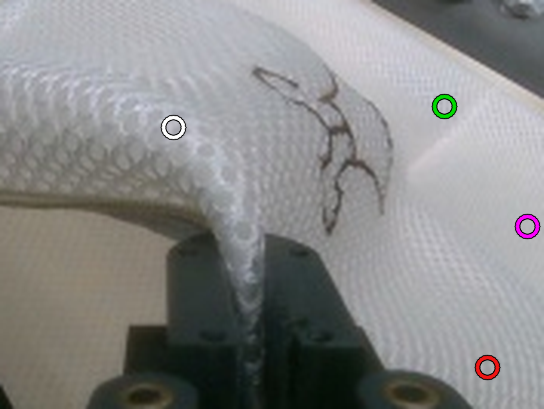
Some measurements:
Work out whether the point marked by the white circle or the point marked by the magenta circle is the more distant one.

point marked by the magenta circle

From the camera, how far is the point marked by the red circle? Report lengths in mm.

250

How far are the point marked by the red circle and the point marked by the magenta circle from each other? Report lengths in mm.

131

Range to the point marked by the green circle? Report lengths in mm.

410

